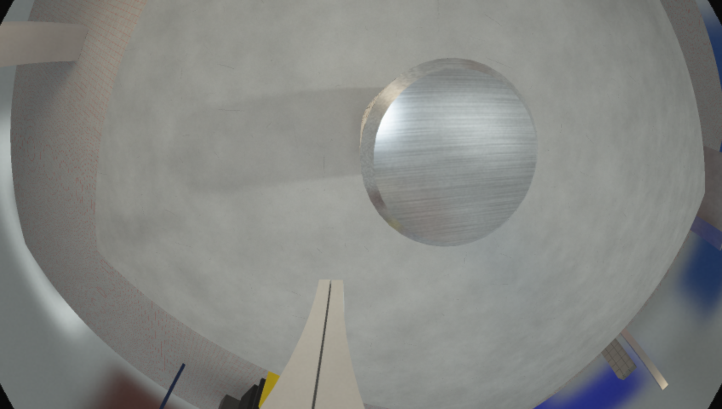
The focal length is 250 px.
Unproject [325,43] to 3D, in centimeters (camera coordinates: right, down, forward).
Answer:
(-2.7, -12.2, 16.2)

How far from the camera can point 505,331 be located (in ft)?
0.916

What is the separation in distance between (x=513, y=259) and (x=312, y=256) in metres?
0.211

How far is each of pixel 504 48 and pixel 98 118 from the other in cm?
199.2

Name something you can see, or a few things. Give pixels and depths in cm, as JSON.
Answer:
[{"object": "can", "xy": [448, 152], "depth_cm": 7.2}]

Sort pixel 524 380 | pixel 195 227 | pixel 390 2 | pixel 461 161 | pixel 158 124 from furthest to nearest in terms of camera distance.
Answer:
pixel 524 380
pixel 195 227
pixel 158 124
pixel 390 2
pixel 461 161

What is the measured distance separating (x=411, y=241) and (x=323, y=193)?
0.295 ft

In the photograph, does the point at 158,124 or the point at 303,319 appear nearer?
the point at 158,124

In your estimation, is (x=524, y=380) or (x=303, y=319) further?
(x=524, y=380)

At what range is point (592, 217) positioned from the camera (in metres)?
0.215

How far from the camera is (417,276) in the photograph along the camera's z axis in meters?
0.238

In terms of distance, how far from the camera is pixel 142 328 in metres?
1.599

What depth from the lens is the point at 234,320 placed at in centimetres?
26.9

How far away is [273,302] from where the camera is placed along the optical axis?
0.829 ft

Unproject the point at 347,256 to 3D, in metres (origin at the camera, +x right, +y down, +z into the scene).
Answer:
(-0.012, 0.048, 0.228)

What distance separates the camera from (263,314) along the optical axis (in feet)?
0.858

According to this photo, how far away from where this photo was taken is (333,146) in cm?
19.2

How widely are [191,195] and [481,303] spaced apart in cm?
33.6
